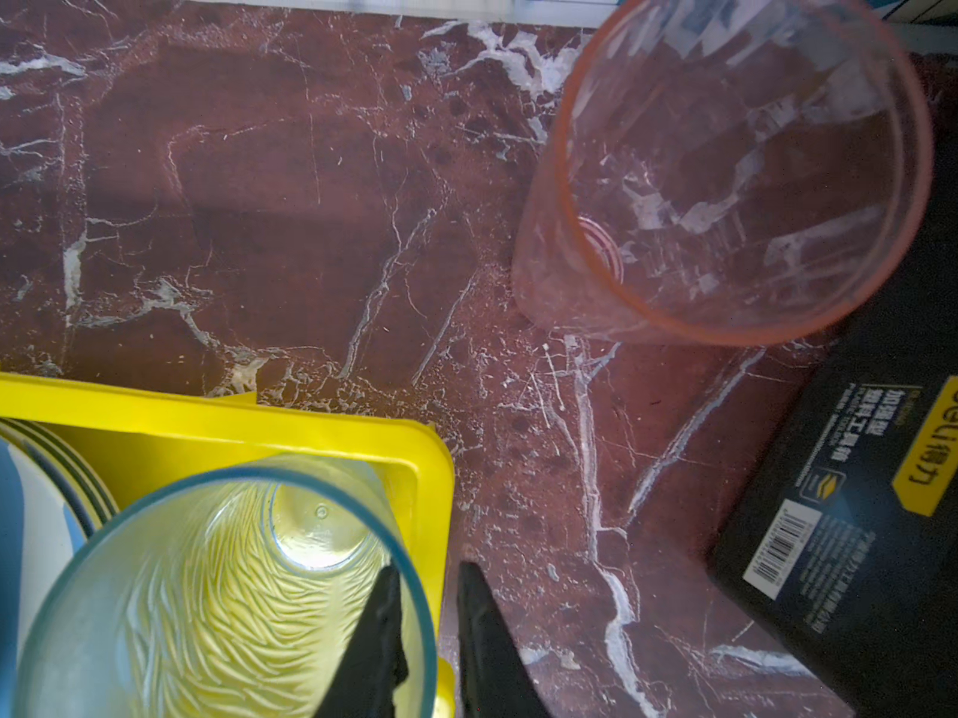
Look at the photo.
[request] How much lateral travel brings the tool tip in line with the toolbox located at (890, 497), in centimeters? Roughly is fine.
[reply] Roughly 18 cm to the right for the toolbox located at (890, 497).
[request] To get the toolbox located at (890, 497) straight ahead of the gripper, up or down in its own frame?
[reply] In the gripper frame, pointing straight at the toolbox located at (890, 497) requires the gripper to move down.
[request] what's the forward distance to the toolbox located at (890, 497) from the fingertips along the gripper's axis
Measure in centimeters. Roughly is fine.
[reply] Something like 5 cm.
